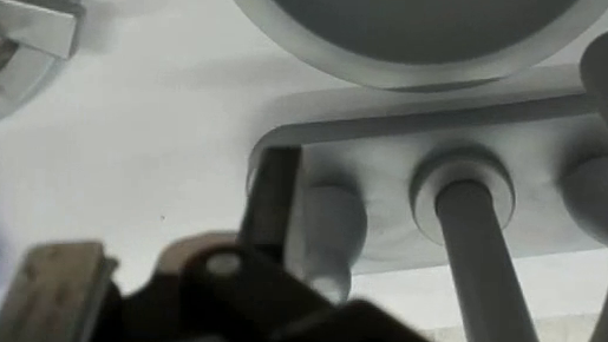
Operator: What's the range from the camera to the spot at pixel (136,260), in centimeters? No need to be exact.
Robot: 35 cm
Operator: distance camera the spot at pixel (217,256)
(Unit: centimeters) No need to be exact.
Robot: 12 cm
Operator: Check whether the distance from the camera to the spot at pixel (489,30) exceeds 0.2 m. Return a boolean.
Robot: True
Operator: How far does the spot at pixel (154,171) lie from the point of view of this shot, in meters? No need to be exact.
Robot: 0.33 m
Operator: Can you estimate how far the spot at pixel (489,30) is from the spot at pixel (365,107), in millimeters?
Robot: 53 mm
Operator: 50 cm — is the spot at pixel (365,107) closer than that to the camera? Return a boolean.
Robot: True
